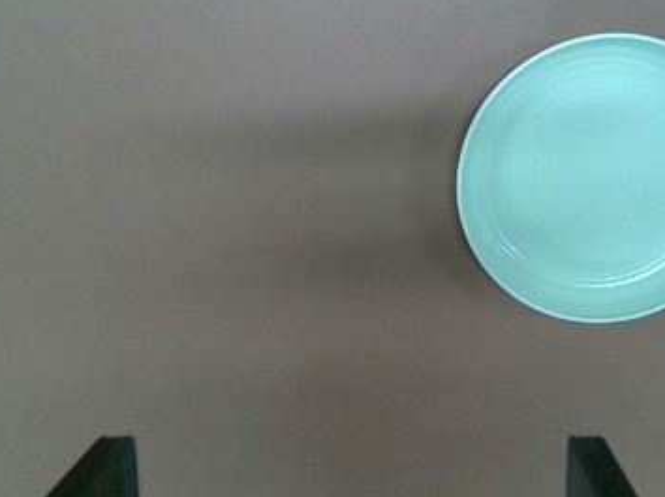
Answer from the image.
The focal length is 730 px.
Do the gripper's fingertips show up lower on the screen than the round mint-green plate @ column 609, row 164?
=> yes
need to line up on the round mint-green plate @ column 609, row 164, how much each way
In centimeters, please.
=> right: 15.2cm; up: 4.2cm
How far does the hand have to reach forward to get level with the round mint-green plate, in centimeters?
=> 33.5cm
